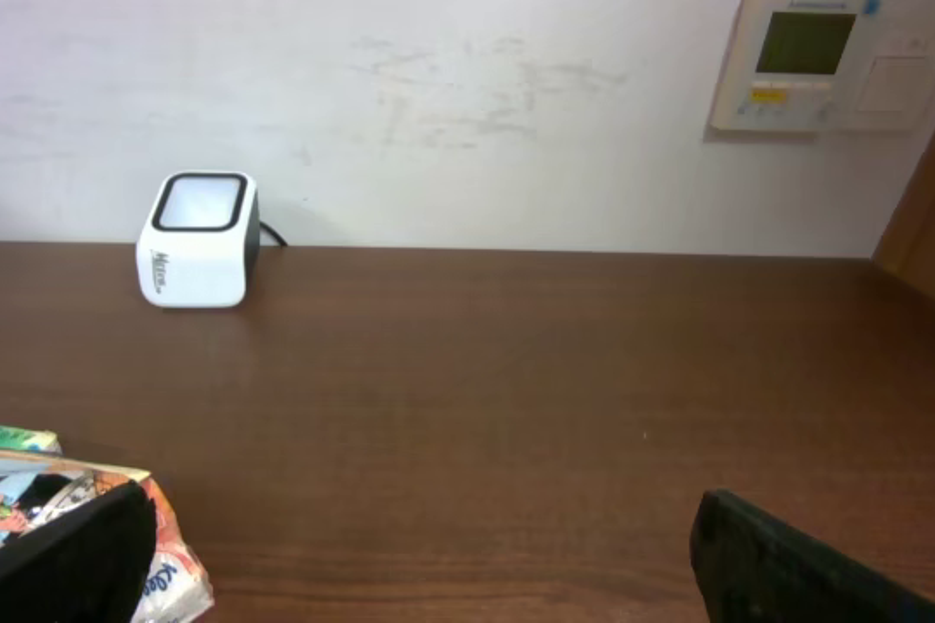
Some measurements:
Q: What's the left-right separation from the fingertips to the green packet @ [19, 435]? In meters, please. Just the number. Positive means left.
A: 0.223
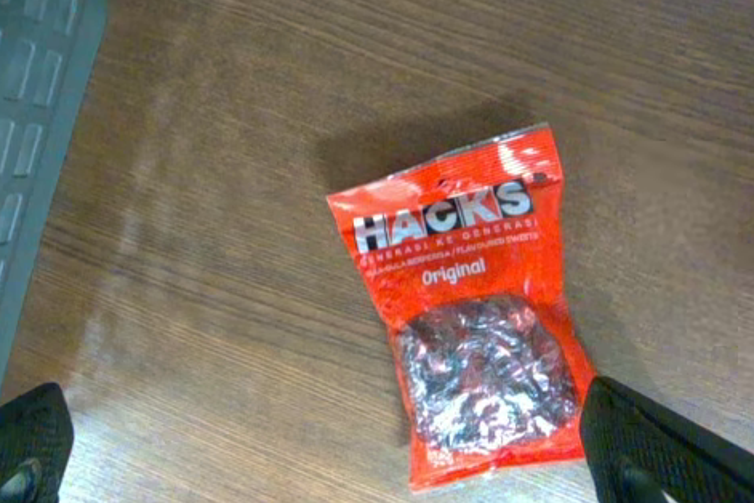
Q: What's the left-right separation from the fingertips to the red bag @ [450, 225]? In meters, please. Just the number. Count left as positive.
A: -0.060
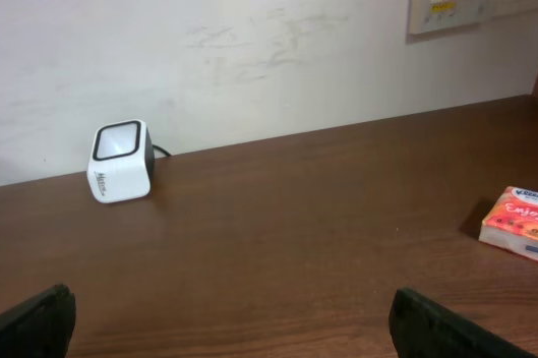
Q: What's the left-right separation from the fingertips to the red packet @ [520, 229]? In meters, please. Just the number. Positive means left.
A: -0.256
